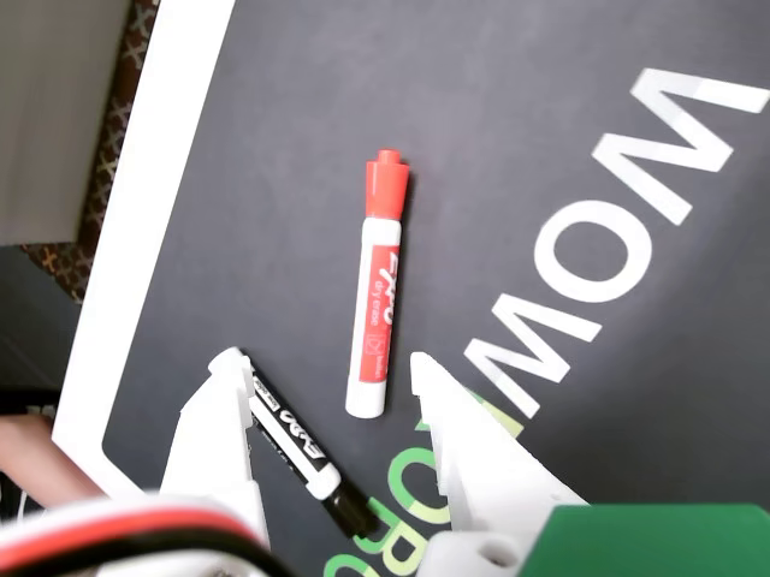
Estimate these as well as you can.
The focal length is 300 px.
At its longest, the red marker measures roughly six inches.
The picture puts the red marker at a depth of six inches.
